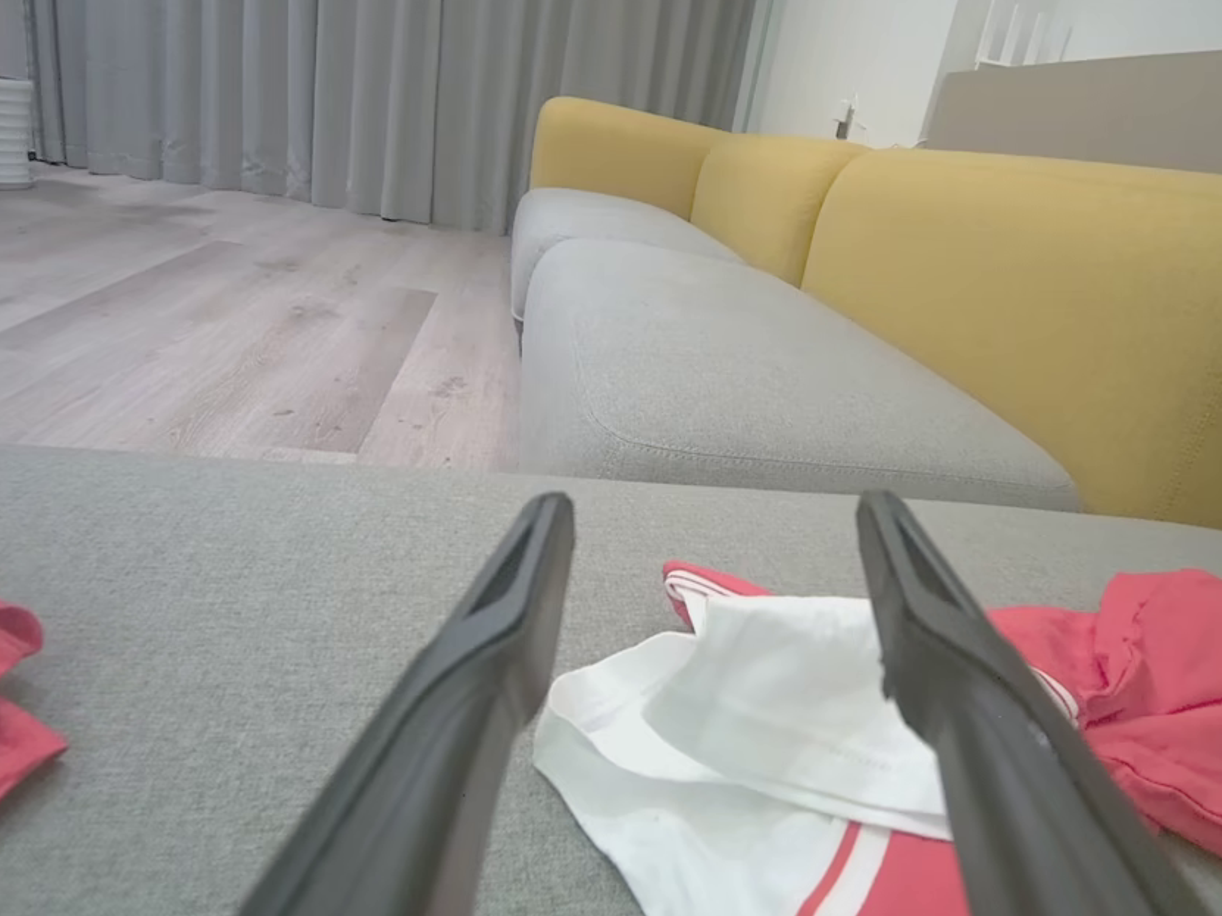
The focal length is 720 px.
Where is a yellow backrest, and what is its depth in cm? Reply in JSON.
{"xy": [1184, 316], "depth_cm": 71.8}
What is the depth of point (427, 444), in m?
1.250
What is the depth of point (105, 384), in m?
1.191
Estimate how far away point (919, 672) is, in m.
0.080
